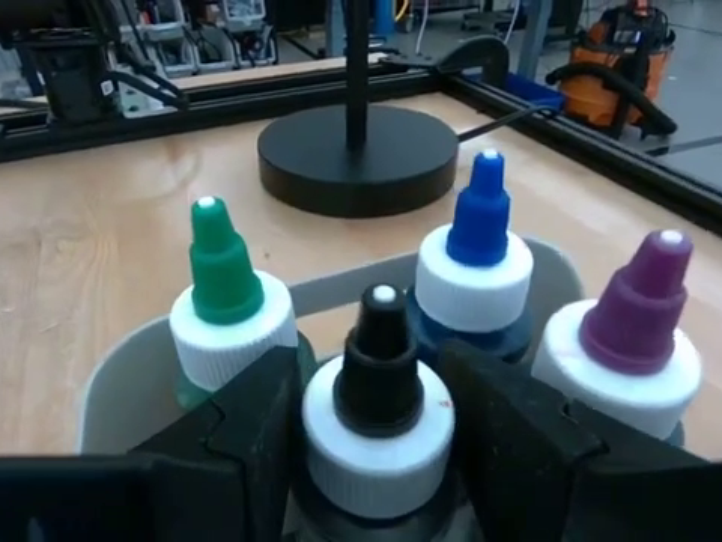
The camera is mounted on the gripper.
depth of the green-tipped at 224,286 -> approx. 0.091 m
please estimate depth for the blue-tipped at 480,256 -> approx. 0.115 m
How far is the purple-tipped at 638,322 from me, looking through this camera? -> approx. 0.090 m
How far into the scene is the surface at 151,331, counting from the camera? -> approx. 0.120 m
I'm checking: the surface at 659,131 further than 5 m from the camera? -> no
